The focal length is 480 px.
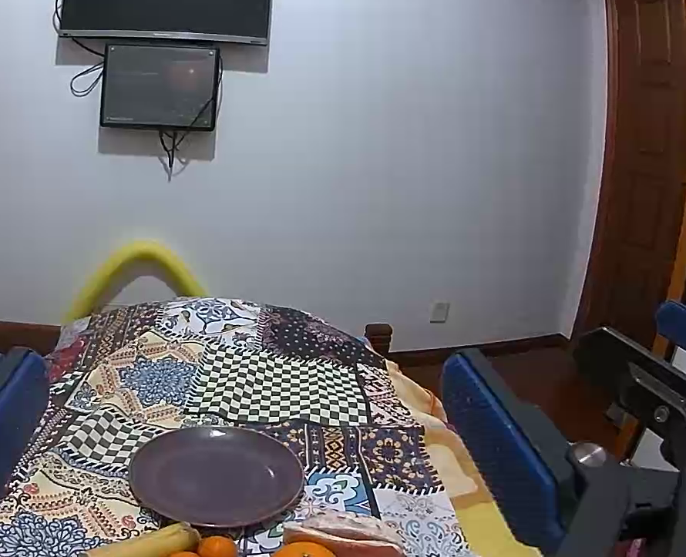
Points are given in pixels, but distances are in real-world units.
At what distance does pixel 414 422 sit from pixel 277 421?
204mm

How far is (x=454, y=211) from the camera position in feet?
6.388

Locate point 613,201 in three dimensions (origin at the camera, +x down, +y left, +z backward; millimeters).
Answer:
(-318, -1337, -2023)

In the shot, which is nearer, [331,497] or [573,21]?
[331,497]

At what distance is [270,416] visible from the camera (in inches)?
25.79

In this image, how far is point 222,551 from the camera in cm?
36.6

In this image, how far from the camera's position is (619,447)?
50.47 inches

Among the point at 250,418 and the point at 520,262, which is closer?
the point at 250,418

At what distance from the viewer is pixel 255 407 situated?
673mm

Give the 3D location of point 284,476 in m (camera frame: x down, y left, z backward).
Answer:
(0.226, 0.057, -0.503)

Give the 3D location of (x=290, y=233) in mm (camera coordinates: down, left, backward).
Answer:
(-165, 194, -1736)

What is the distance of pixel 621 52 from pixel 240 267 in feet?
6.683

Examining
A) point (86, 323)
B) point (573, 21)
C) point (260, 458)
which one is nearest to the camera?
point (260, 458)

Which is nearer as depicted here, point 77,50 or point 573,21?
point 77,50

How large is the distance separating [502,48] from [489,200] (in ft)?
2.185

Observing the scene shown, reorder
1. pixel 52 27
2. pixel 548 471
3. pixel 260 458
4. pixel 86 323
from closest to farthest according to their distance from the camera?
pixel 548 471 < pixel 260 458 < pixel 86 323 < pixel 52 27

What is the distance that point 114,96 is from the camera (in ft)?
4.315

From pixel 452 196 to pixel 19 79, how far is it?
5.684ft

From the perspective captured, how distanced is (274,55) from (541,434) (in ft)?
5.456

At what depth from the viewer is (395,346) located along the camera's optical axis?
6.773ft

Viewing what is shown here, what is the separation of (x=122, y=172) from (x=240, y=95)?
49.2 cm

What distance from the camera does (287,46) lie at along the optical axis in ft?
4.993

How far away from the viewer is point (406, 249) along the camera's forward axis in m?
1.925
